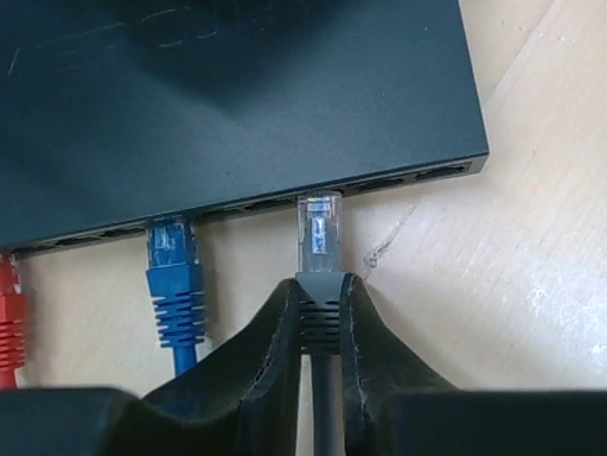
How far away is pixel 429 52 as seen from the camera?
141mm

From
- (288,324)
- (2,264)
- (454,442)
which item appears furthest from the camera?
(2,264)

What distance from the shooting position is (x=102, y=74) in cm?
15.4

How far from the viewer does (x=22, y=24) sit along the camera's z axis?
15.8cm

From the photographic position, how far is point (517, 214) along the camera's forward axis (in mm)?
148

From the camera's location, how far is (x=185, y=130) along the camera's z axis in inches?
5.95

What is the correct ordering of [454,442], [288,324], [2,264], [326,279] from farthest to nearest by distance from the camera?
[2,264]
[326,279]
[288,324]
[454,442]

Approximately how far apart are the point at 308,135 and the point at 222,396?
0.086 m

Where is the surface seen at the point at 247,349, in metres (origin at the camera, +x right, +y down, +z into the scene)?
(-0.010, 0.021, 0.097)

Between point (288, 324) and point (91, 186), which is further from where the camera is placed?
point (91, 186)

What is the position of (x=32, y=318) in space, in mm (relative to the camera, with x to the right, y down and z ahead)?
(-84, 28, 177)

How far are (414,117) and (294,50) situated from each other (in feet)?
0.121

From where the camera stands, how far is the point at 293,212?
162 millimetres

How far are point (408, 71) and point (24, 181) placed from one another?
0.356 feet

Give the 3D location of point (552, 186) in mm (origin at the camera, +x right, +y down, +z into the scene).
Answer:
(69, -12, 147)

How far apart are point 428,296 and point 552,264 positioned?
0.035 m

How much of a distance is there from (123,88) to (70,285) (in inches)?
2.53

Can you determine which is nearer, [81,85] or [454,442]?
[454,442]

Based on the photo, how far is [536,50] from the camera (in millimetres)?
151

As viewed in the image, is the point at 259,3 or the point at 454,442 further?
the point at 259,3

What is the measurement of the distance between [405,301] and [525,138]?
0.186ft

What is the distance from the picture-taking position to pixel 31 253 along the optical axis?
175mm

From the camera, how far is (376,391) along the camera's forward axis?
0.250ft
